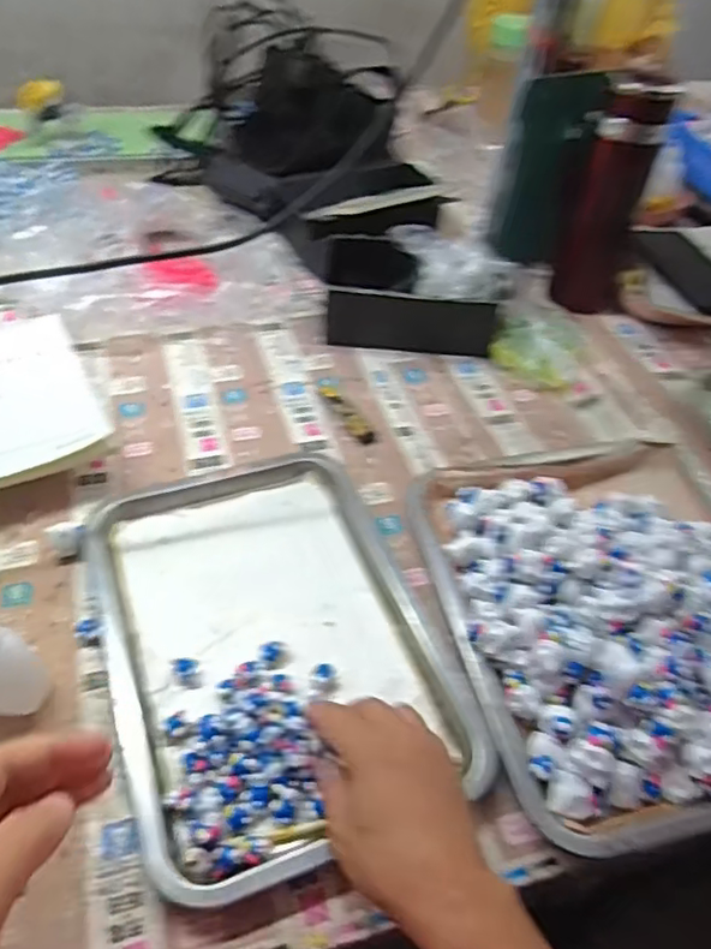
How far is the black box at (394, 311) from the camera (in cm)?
77.5
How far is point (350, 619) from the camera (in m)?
0.496
